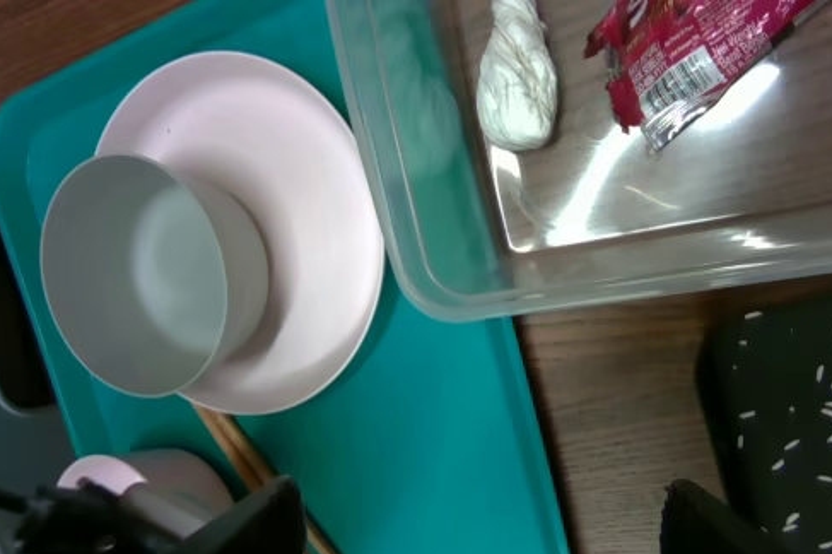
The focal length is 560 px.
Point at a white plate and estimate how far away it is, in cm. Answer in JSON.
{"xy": [221, 117], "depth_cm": 29.7}
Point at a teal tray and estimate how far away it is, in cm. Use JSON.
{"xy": [410, 452], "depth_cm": 29.8}
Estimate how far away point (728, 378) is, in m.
0.244
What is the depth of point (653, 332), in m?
0.255
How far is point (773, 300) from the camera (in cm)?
23.8
